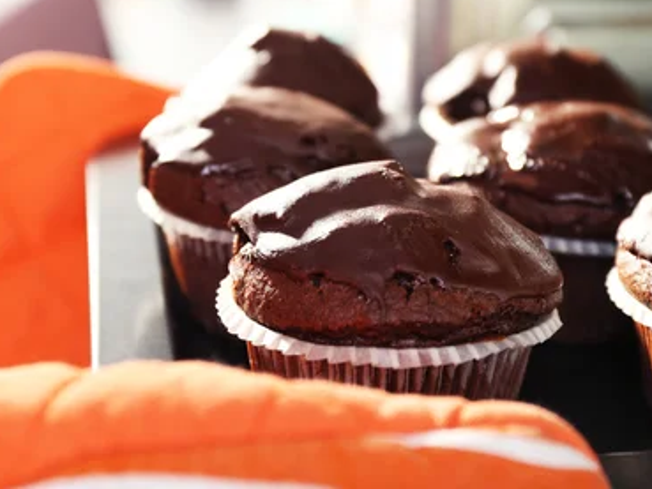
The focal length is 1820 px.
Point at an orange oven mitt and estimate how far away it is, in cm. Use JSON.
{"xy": [23, 216], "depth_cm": 54.8}
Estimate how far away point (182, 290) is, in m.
0.464
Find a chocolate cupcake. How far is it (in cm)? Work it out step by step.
Position in the image: (387, 285)
Edge pixels: (232, 263), (553, 309)
Size in the image = √((553 − 232)² + (309 − 263)²) = 324 px
Actual size ≈ 7.1 cm
Depth = focal length × actual size ÷ size in the image = 1820 × 7.1 ÷ 324 = 39.9 cm
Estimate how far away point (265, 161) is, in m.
0.458
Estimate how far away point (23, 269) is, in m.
0.541
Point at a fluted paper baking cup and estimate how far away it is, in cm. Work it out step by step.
Position in the image: (373, 352)
Edge pixels: (228, 331), (543, 341)
Size in the image = √((543 − 228)² + (341 − 331)²) = 315 px
Actual size ≈ 6.9 cm
Depth = focal length × actual size ÷ size in the image = 1820 × 6.9 ÷ 315 = 39.9 cm
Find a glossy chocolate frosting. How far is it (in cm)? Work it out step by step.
Position in the image: (393, 235)
Edge pixels: (234, 214), (555, 263)
Size in the image = √((555 − 234)² + (263 − 214)²) = 325 px
Actual size ≈ 7.1 cm
Depth = focal length × actual size ÷ size in the image = 1820 × 7.1 ÷ 325 = 39.8 cm
